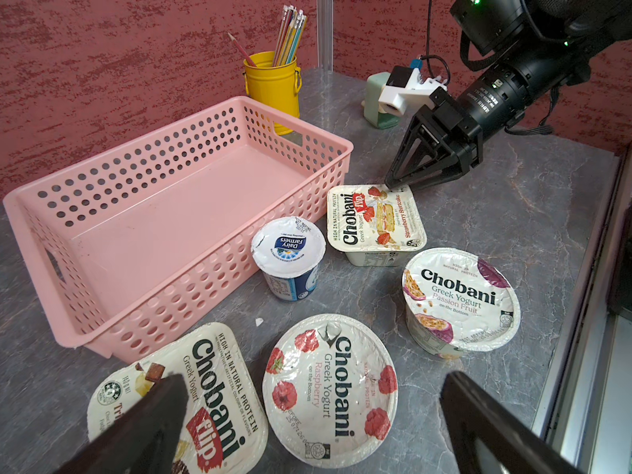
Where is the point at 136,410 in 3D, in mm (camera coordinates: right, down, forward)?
(-51, 46, 75)

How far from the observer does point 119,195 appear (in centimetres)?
38.5

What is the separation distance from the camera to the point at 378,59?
2.377 feet

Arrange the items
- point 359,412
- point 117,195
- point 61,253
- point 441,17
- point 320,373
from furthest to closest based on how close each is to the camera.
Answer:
point 441,17 → point 117,195 → point 61,253 → point 320,373 → point 359,412

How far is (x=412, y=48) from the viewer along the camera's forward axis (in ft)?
2.137

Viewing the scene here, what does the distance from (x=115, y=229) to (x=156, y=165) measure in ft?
0.357

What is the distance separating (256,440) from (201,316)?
14.6 centimetres

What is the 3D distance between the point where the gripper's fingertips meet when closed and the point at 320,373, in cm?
11.9

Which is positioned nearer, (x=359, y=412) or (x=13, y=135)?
(x=359, y=412)

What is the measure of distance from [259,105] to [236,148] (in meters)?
0.098

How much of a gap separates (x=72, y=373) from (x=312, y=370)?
24.0 cm

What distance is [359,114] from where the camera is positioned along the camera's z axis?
58.6cm

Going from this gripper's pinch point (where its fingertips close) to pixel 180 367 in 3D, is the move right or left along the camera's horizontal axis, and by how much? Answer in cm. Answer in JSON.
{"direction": "left", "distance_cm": 11.1}

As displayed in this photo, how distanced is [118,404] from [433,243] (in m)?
0.351

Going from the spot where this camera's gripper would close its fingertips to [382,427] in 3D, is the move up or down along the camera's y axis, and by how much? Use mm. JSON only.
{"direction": "down", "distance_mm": 65}

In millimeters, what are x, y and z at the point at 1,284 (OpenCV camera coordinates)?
(-385, 55, 323)

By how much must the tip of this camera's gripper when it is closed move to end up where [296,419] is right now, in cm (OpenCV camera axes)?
(-1.3, 6.7, 8.6)

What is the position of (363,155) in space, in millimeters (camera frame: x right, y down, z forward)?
(86, -139, 482)

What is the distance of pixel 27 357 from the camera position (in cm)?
26.7

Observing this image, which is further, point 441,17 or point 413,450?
point 441,17

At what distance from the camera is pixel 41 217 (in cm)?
32.8

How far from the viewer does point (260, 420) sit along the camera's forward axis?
0.187 metres

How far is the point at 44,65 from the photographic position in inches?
16.16

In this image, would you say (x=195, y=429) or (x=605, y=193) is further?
(x=605, y=193)

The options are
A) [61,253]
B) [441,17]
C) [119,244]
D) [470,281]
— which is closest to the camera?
[470,281]

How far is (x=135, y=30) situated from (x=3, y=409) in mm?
547

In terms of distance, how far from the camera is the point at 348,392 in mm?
196
